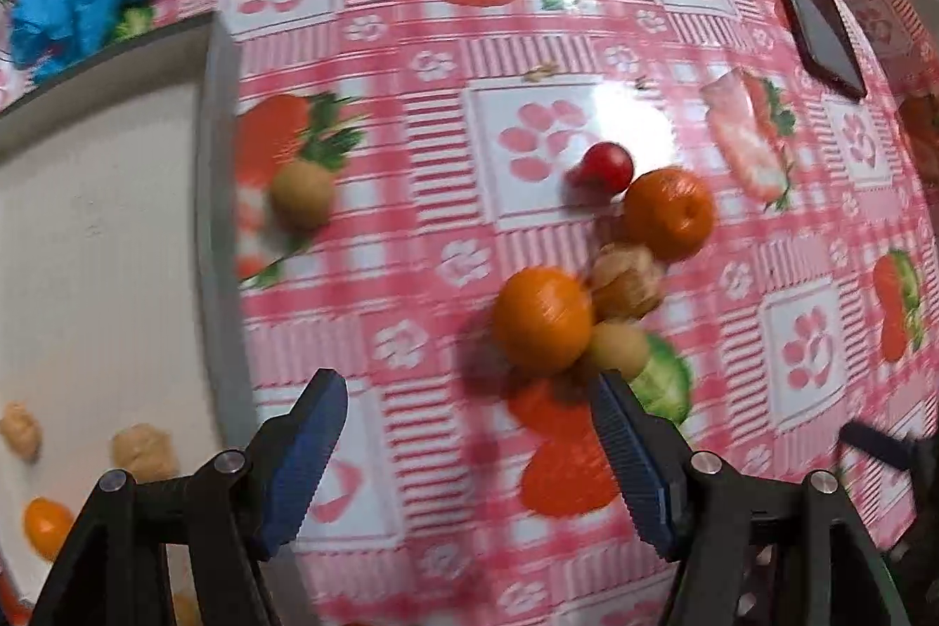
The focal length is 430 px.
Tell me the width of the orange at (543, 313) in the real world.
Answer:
3.5 centimeters
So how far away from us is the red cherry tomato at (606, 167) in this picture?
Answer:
16.7 centimeters
